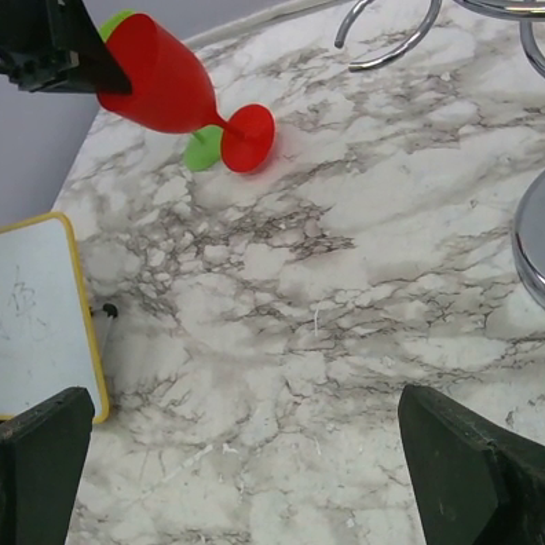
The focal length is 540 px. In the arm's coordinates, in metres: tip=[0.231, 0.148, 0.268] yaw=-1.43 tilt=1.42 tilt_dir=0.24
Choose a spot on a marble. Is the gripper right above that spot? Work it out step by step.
Marble: at (247, 523)
Going straight down, the gripper lands at: (477, 526)
Error right in the picture ≈ -0.177 m
Error up in the picture ≈ 0.021 m
Picture right, in the arm's axes = (cos(yaw), sin(yaw)) = (cos(-1.43), sin(-1.43)) = (0.140, -0.990)
Picture up, in the arm's axes = (-sin(yaw), cos(yaw)) = (0.990, 0.140)
Move = error right × picture right + error up × picture up = -0.177 × (0.140, -0.990) + 0.021 × (0.990, 0.140) = (-0.004, 0.178) m
New position = tip + move = (0.231, 0.148) + (-0.004, 0.178) = (0.227, 0.326) m
Distance to move = √((-0.004)² + 0.178²) = 0.178 m
Lined up (within 0.02 m)? 0.178 ≥ 0.02, so no
